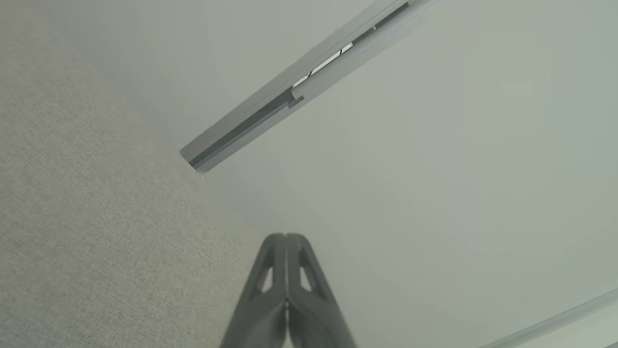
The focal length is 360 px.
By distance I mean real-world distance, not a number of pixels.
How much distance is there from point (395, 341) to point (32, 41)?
1.104 meters

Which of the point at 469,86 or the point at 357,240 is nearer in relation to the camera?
the point at 469,86

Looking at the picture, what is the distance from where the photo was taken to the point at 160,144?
1.312ft

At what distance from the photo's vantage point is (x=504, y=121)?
77.5cm

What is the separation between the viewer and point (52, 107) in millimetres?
267

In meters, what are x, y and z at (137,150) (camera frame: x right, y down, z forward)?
(-0.163, -0.023, 0.343)

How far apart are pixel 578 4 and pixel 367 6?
0.386m

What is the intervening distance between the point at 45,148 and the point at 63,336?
0.428ft

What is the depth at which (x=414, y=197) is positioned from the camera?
0.838 m

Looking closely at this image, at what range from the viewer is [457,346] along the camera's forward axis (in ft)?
3.623

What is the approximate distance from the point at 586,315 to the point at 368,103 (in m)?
0.982

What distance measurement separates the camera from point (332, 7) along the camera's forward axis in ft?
2.109

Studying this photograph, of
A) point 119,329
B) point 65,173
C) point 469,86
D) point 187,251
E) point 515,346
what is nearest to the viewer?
point 119,329

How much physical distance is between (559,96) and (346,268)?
0.588 m

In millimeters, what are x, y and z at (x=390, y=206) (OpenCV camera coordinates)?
(189, 75, 843)

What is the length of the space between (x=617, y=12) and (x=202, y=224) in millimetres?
828

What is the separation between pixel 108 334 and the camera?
0.192 metres

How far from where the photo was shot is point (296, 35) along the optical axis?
25.80 inches

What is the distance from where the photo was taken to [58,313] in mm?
175

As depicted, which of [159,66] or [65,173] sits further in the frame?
[159,66]

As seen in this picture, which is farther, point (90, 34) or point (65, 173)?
point (90, 34)

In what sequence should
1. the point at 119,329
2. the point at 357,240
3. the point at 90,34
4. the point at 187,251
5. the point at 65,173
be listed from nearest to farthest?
the point at 119,329, the point at 65,173, the point at 187,251, the point at 90,34, the point at 357,240

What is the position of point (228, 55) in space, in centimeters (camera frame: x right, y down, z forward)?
(-14.0, -20.6, 65.3)
